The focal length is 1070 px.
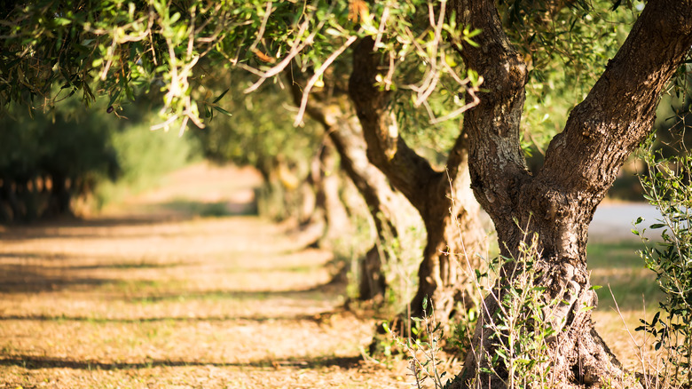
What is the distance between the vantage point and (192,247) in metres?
37.3

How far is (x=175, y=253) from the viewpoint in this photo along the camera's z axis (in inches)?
1356

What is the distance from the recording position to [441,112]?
46.4 ft

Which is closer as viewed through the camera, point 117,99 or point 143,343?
point 117,99

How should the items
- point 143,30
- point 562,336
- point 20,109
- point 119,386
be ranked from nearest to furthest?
point 143,30 < point 562,336 < point 119,386 < point 20,109

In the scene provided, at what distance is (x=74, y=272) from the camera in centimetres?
2716

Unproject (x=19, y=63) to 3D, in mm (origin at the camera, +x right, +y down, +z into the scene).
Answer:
(-2299, -920, 7527)

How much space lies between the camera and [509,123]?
7.96 m

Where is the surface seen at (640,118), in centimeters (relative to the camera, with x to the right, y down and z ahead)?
(196, -50, 711)

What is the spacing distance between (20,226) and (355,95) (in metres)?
37.8

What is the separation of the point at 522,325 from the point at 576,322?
0.77 metres

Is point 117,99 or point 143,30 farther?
point 117,99

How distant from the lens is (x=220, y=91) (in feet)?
63.2

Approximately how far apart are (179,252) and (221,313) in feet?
55.0

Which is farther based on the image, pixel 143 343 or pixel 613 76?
pixel 143 343

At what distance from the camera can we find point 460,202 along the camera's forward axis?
1155 cm

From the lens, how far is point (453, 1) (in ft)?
26.2

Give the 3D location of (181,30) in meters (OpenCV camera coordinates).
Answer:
(-0.85, -0.84, 5.51)

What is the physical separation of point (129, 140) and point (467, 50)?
168 feet

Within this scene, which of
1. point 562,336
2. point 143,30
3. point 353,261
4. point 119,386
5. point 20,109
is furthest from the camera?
point 20,109

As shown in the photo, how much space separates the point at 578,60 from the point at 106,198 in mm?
57105

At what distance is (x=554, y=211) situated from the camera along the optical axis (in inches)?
292

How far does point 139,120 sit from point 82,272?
8155mm
